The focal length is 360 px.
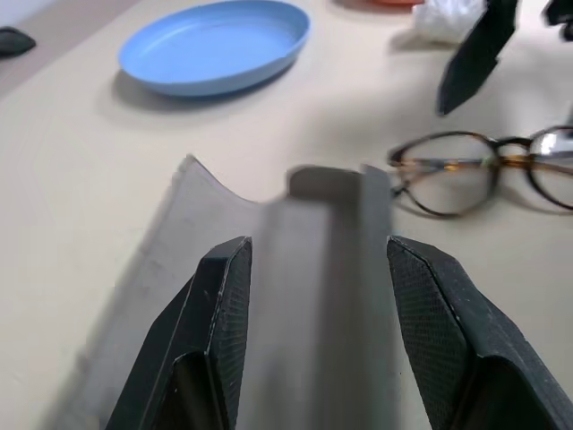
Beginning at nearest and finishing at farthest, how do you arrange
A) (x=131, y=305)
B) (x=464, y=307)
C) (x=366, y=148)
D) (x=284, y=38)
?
(x=464, y=307), (x=131, y=305), (x=366, y=148), (x=284, y=38)

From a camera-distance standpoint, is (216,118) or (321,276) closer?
(321,276)

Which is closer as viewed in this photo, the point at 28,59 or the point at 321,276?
the point at 321,276

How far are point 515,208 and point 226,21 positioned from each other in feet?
1.173

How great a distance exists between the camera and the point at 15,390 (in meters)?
0.154

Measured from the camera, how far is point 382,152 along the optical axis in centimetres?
22.5

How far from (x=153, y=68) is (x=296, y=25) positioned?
147 mm

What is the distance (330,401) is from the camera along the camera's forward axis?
0.443ft

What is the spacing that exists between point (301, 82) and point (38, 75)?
311 mm

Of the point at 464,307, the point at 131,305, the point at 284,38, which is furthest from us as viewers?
the point at 284,38

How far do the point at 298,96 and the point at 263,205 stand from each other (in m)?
0.123

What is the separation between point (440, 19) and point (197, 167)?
9.64 inches

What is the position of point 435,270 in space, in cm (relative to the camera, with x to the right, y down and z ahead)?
(3.2, 1.1, 7.5)

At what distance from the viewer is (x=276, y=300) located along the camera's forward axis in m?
0.168

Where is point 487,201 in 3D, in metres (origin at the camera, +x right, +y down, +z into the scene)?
(0.107, -0.009, 0.189)

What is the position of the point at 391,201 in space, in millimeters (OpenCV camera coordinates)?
(58, -9, 198)

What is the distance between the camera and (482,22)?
7.72 inches

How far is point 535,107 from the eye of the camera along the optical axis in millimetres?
231

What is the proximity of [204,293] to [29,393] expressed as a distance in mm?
138

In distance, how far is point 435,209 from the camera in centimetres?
19.1

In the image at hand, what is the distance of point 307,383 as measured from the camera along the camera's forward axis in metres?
0.141

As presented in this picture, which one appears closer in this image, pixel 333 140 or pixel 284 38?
pixel 333 140

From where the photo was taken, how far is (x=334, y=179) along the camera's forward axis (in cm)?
21.4
